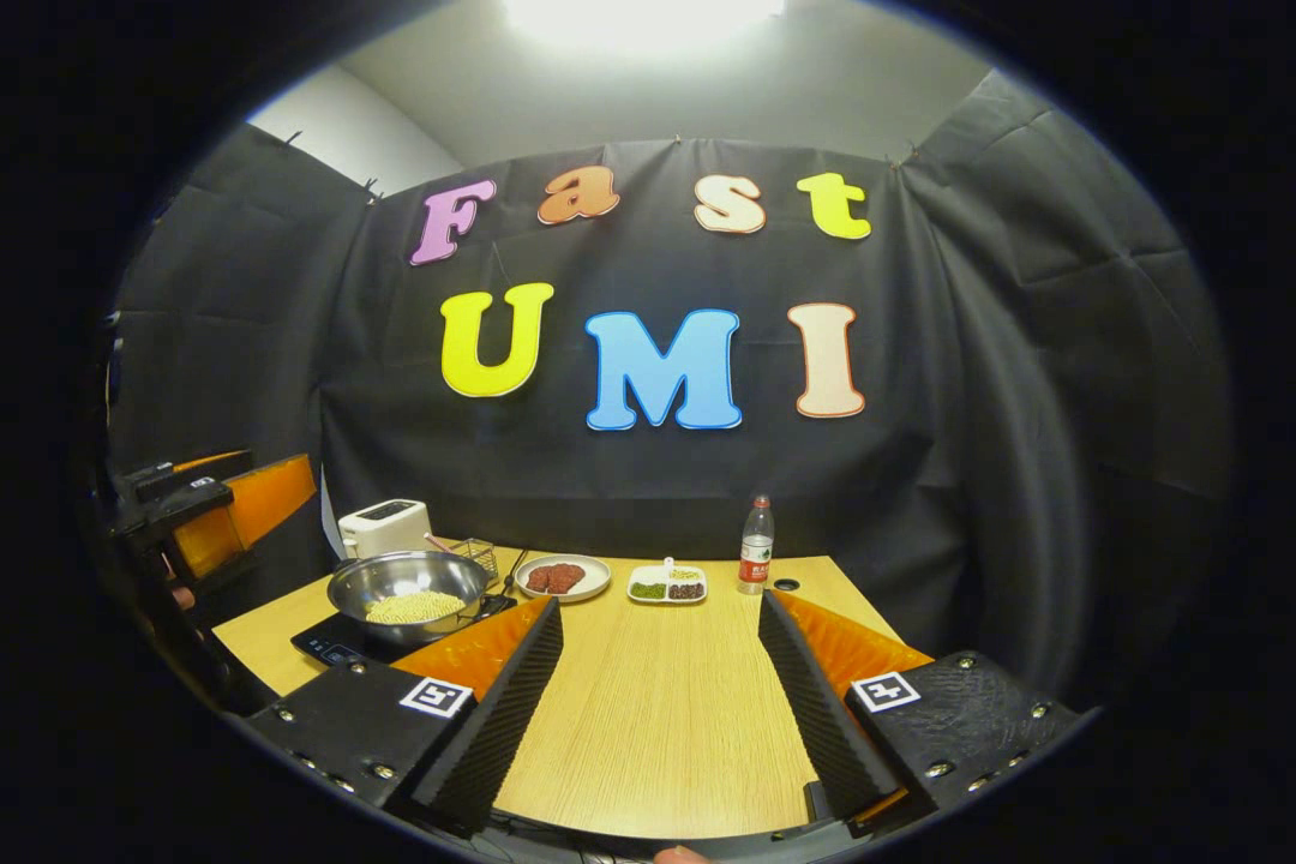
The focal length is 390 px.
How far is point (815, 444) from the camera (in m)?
0.866
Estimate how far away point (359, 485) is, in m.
0.888
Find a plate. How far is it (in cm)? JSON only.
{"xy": [562, 577], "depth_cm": 75.8}
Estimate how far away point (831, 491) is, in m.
0.861
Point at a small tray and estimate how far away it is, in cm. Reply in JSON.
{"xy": [666, 583], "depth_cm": 75.9}
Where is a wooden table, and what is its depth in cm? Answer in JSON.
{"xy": [665, 708], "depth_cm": 38.9}
